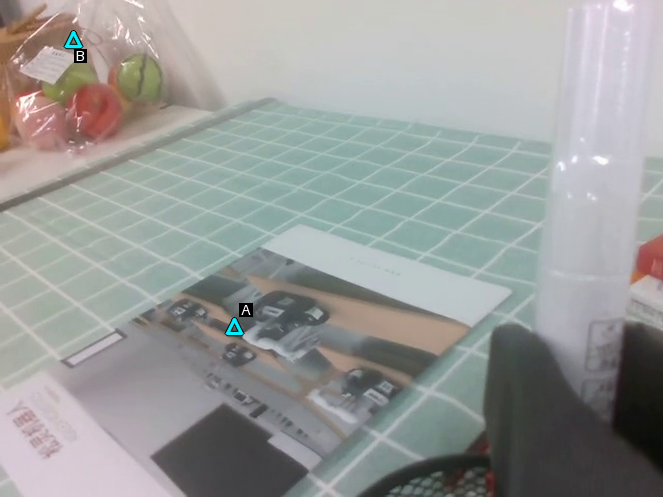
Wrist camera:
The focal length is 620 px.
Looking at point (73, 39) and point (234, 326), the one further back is point (73, 39).
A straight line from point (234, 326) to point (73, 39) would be 0.737m long.
